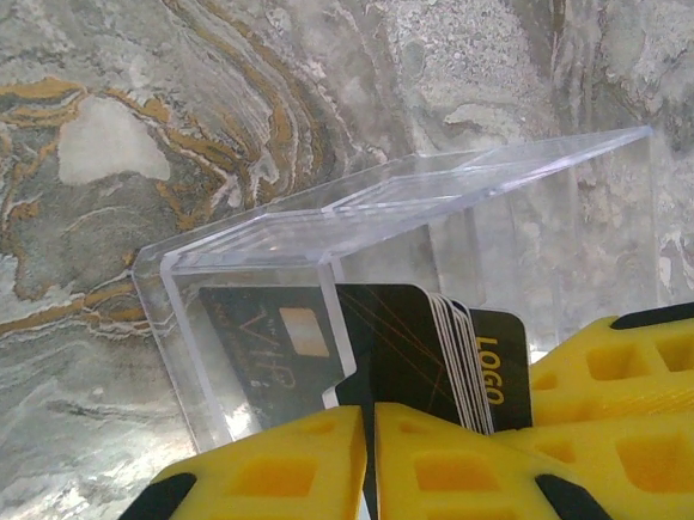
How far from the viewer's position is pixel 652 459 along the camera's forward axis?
72 millimetres

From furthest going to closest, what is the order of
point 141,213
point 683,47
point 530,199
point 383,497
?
point 683,47
point 530,199
point 141,213
point 383,497

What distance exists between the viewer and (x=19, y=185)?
0.088 meters

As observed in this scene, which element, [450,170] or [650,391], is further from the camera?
[450,170]

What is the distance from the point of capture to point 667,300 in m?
0.339

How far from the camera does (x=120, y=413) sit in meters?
0.103

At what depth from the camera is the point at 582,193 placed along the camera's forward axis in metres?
0.236

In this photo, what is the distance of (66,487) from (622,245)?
292 mm

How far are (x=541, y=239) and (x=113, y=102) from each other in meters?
0.182

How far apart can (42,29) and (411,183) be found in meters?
0.097

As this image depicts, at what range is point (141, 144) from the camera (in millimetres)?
101

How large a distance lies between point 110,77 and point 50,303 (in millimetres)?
47

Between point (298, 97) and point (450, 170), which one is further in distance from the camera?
point (450, 170)

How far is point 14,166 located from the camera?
87 millimetres

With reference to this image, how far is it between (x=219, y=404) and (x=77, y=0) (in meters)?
0.093

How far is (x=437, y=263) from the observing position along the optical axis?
167mm

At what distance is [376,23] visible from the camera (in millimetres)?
140

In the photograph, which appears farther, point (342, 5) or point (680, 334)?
point (342, 5)

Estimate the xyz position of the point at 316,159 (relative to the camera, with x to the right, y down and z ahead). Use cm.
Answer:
(-0.8, -2.8, 13.0)

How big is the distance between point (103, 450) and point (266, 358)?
0.128 feet

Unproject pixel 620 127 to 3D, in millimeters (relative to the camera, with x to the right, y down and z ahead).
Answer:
(156, -76, 261)

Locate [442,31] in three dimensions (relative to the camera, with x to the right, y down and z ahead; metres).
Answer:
(0.033, -0.079, 0.159)

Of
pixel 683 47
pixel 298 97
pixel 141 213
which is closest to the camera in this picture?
pixel 141 213
